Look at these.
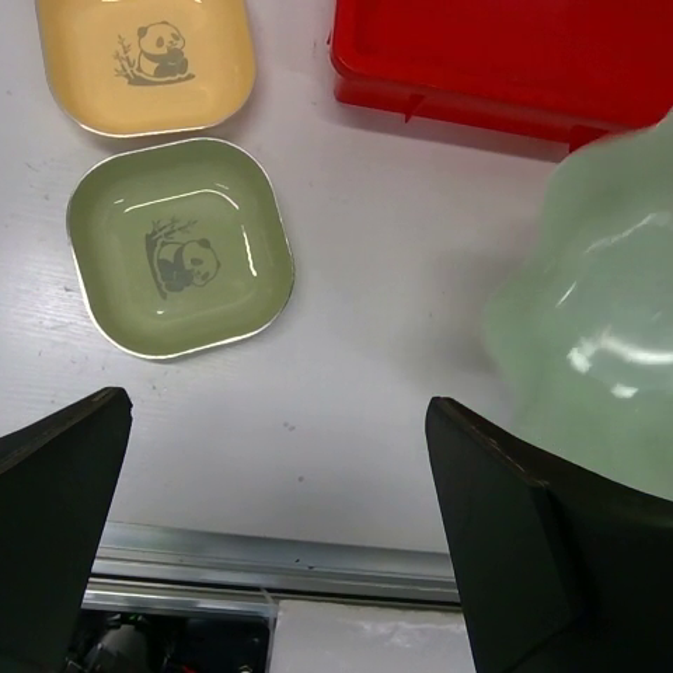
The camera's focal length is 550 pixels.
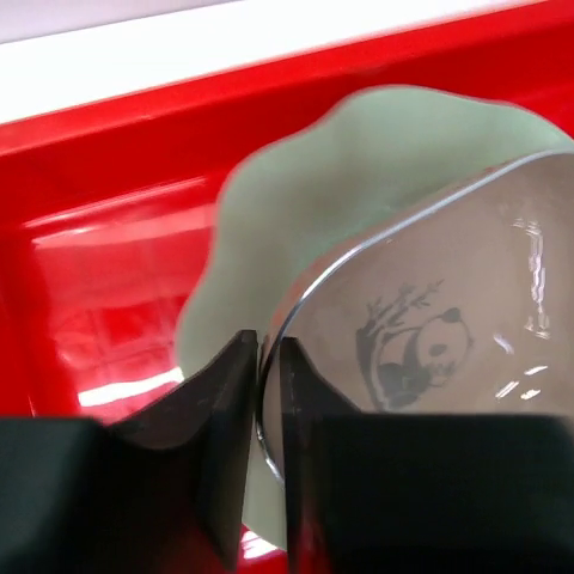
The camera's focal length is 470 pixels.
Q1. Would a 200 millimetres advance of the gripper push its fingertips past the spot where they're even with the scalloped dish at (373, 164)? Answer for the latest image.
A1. yes

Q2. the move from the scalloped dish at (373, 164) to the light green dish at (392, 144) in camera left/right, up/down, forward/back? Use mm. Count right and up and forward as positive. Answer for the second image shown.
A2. [8, 8, -4]

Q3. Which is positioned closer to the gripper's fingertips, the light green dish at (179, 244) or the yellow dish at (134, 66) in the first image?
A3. light green dish

